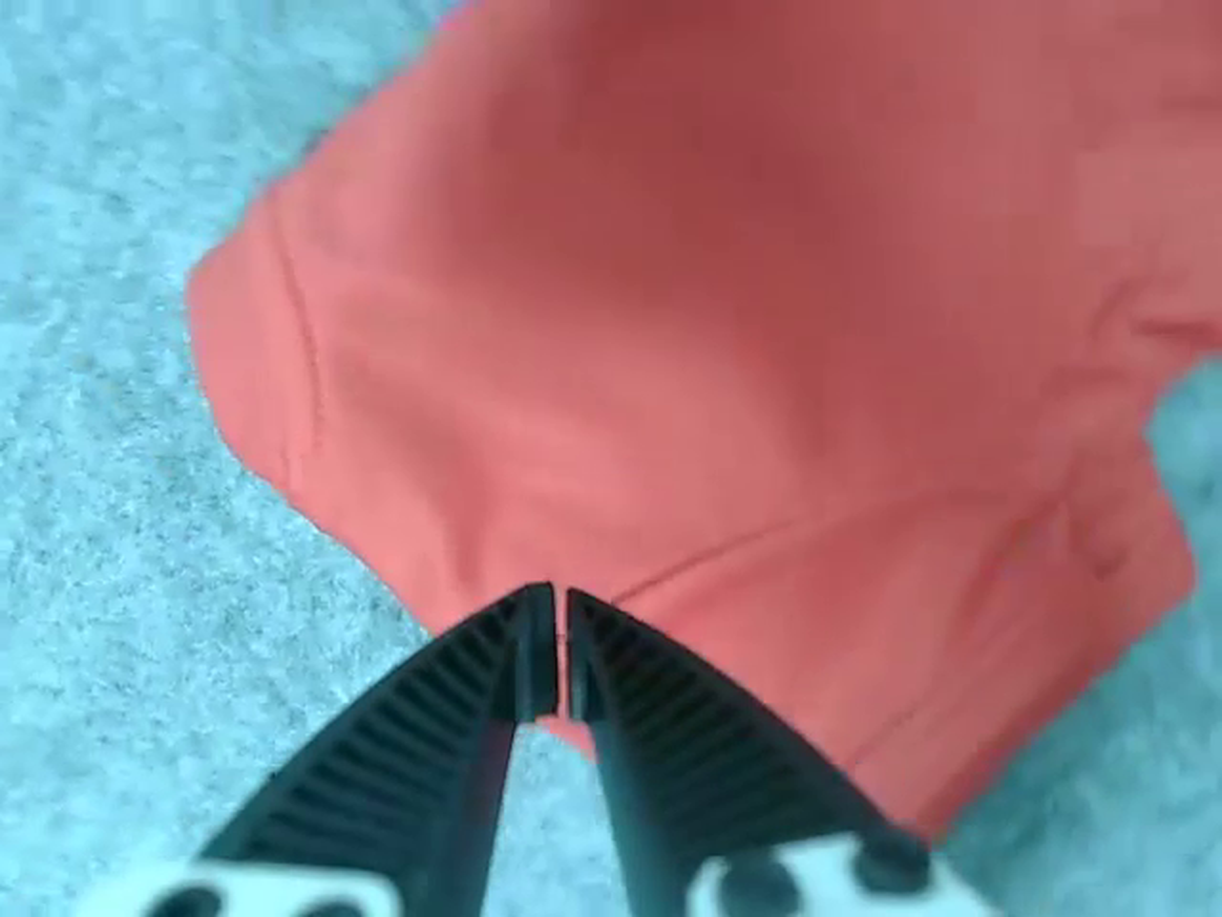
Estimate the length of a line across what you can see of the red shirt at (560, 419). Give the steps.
True size: about 21.0 cm
Endpoints: (218, 419), (1148, 419)
Size in pixels = 1148 - 218 = 930 px
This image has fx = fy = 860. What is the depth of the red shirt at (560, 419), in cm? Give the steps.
Distance = focal length * true size / size in pixels = 860 * 21.0 / 930 = 19.4 cm
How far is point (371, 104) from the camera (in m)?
0.188
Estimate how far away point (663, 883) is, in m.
0.081
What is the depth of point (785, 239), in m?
0.176
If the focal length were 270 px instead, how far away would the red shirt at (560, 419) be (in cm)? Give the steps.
Distance = focal length * true size / size in pixels = 270 * 21.0 / 930 = 6.1 cm
